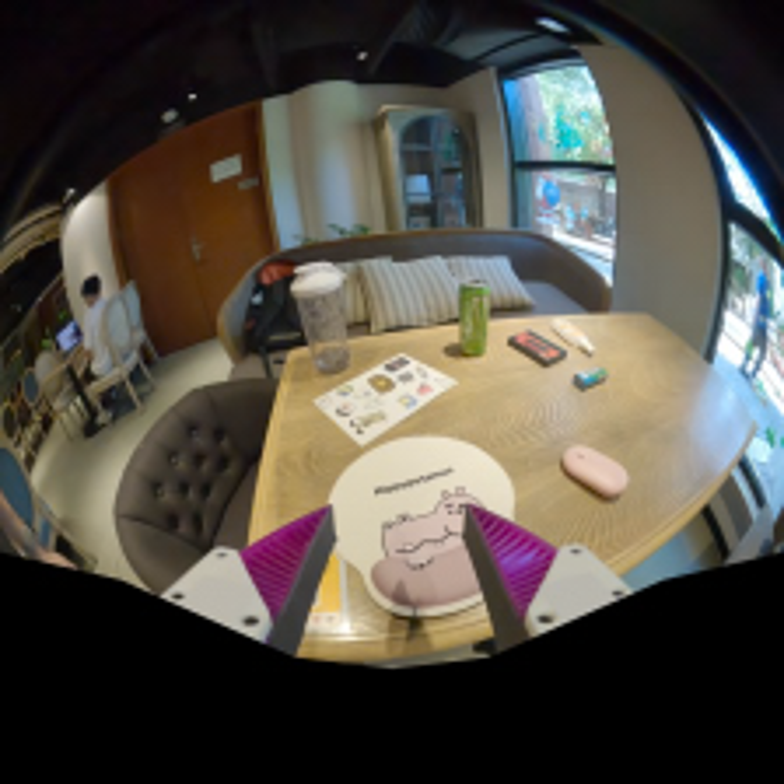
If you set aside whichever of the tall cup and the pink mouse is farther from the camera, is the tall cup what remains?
no

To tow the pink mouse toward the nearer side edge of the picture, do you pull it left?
no

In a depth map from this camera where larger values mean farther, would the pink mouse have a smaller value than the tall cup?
yes

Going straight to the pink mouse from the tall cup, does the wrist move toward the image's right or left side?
right

